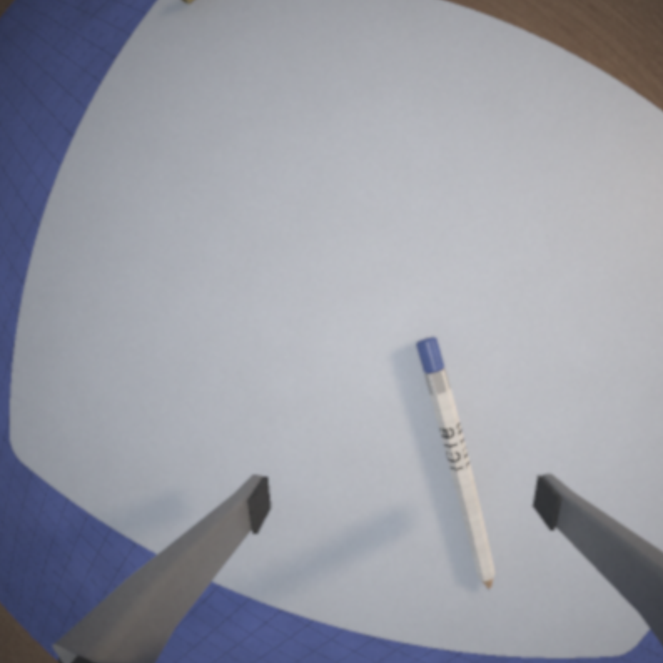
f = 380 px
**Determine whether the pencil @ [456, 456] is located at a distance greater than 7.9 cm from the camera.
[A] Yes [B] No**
[A]

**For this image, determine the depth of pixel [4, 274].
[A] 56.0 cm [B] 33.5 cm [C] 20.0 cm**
[C]

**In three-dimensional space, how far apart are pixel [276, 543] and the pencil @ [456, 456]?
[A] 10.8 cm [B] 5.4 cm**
[A]

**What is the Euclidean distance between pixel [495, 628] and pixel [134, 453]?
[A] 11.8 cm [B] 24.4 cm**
[B]

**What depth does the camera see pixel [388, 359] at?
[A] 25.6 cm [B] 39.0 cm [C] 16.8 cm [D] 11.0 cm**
[C]

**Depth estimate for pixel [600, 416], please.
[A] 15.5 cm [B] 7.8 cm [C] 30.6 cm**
[A]

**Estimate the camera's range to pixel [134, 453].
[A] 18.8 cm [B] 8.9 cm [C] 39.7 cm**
[A]

